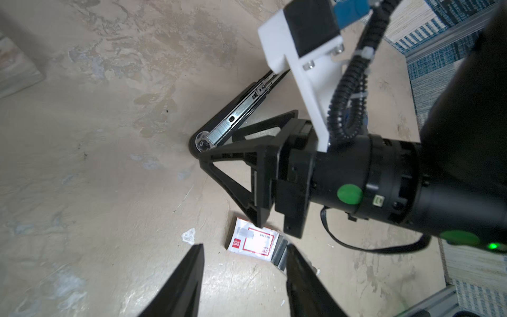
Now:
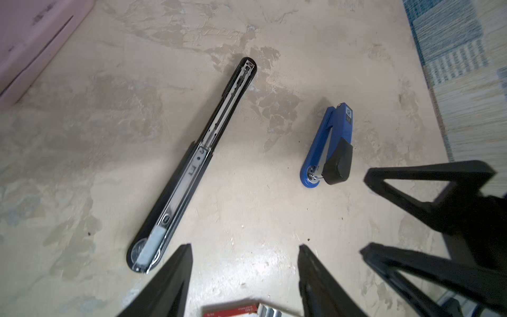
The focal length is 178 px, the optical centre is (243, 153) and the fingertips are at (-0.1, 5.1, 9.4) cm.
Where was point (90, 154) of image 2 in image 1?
[182, 56]
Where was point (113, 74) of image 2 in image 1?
[210, 12]
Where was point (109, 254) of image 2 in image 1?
[177, 133]
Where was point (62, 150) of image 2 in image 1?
[165, 44]
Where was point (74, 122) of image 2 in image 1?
[177, 30]
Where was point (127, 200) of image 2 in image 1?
[198, 101]
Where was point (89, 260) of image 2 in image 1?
[162, 130]
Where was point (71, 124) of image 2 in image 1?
[175, 30]
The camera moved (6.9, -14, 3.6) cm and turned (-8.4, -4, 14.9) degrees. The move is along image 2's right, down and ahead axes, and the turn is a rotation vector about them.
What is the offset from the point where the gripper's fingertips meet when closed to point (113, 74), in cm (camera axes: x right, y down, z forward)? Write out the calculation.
In image 1: (210, 12)
Lens distortion: small, but non-square pixels can throw off triangulation
Depth by eye ≈ 21.9 cm
Right of the camera ≈ -16.0 cm
Down from the camera ≈ -9.1 cm
Offset = (right, down, depth) − fingertips = (-16.0, -9.1, 21.9) − (-0.1, 5.1, 9.4) = (-15.9, -14.2, 12.5) cm
Between the fingers? no
